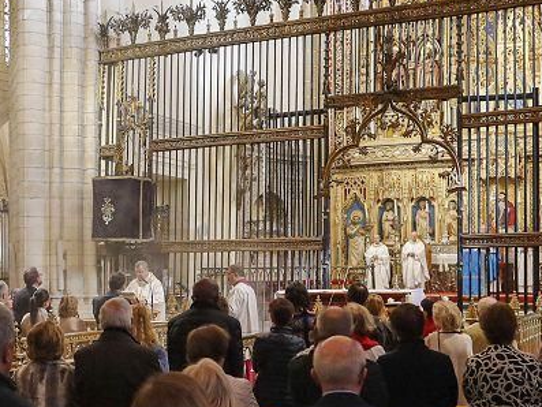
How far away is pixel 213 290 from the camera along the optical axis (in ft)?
20.8

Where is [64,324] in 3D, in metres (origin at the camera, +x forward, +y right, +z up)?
(8.52, -1.91, -1.12)

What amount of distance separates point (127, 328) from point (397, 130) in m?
11.3

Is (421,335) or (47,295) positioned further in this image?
(47,295)

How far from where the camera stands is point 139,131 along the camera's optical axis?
55.3ft

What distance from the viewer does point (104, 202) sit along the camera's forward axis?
53.1 ft

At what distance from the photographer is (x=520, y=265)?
806 inches

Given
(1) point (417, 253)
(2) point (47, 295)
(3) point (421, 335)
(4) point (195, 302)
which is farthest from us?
(1) point (417, 253)

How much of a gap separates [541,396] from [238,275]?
8558 millimetres

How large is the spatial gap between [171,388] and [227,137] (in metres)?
13.8

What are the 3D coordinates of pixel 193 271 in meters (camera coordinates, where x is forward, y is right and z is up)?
(16.90, -1.42, -1.23)

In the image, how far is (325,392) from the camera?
3124 millimetres

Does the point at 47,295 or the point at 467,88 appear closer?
the point at 47,295

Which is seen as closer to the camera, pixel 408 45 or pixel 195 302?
pixel 195 302

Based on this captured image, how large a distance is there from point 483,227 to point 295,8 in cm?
1053

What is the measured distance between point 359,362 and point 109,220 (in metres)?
13.3

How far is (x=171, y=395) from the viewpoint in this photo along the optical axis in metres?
2.31

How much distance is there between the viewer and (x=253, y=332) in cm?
1297

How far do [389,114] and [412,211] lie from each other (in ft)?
7.55

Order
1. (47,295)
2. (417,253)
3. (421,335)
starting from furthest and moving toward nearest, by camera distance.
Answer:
(417,253), (47,295), (421,335)

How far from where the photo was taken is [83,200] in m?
16.7

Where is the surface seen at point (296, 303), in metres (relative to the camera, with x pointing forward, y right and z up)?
(7.53, 0.20, -0.81)

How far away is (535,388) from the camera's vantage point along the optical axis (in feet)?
16.0
